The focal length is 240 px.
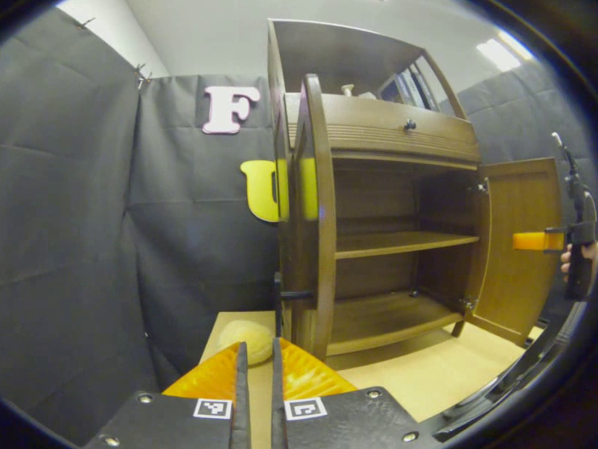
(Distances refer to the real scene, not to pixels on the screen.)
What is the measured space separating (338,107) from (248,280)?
0.862 metres

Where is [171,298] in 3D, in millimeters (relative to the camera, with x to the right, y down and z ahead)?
(-546, 375, 855)

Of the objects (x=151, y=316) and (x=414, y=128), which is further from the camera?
(x=151, y=316)

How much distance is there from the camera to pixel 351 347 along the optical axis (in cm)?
52.0

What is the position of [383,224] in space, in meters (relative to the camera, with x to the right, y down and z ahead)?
(0.331, 0.000, 0.865)

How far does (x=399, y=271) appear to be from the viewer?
914mm

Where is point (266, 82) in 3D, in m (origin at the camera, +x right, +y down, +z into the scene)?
(-0.140, -0.901, 1.059)

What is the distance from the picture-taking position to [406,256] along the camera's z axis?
91.6cm

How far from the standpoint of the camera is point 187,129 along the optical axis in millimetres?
903

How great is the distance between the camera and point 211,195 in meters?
0.946

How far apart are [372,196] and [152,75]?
1.376m

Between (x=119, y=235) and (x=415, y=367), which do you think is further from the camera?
(x=119, y=235)

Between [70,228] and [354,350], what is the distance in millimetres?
913

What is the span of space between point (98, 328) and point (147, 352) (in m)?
0.290

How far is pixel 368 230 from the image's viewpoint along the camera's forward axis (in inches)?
33.48

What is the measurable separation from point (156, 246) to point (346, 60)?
121.3 cm

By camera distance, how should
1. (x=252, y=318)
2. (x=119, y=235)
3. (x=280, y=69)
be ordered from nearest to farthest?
(x=280, y=69)
(x=119, y=235)
(x=252, y=318)

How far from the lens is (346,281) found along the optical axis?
86.6cm

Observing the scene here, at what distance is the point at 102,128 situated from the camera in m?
0.570

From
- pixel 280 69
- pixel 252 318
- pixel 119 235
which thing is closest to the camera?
pixel 280 69

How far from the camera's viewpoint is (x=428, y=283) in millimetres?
826

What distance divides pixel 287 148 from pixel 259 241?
0.656 metres

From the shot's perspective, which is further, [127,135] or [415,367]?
[127,135]
